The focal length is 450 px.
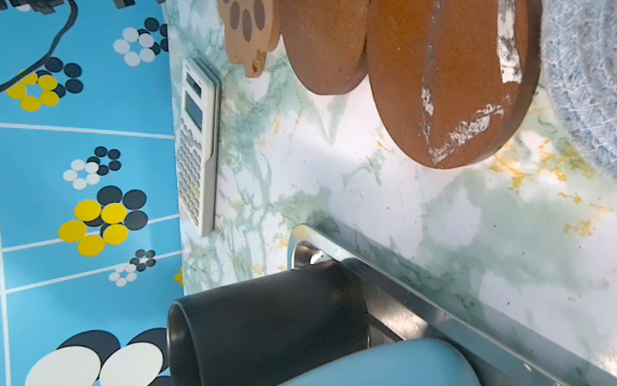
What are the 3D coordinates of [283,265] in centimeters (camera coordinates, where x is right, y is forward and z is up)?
(-1.5, 41.7, -5.8)

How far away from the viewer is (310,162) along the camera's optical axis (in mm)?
347

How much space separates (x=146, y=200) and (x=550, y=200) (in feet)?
2.238

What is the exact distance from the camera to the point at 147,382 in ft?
2.771

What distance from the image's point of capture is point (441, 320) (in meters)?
0.220

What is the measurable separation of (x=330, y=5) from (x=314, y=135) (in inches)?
3.60

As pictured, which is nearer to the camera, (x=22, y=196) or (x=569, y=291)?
(x=569, y=291)

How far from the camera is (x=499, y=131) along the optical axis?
170 mm

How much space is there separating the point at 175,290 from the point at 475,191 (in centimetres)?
69.4

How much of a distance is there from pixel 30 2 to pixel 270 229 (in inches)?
8.47

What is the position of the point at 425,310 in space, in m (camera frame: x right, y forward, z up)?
(0.061, 0.230, -0.058)

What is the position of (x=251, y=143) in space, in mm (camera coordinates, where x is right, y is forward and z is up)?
(-45, 445, 43)

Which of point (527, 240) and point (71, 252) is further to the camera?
point (71, 252)

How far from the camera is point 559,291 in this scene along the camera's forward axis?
0.544 ft

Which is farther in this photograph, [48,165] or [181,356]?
[48,165]

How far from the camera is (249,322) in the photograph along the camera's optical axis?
0.278 meters

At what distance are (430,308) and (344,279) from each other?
0.089 meters

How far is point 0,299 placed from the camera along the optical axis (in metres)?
0.730

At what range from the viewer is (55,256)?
741 millimetres

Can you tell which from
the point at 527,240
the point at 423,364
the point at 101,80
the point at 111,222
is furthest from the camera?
the point at 111,222

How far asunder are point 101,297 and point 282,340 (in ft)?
1.859

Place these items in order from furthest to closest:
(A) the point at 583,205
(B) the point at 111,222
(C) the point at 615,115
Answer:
(B) the point at 111,222
(A) the point at 583,205
(C) the point at 615,115

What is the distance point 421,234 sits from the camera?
0.794 ft
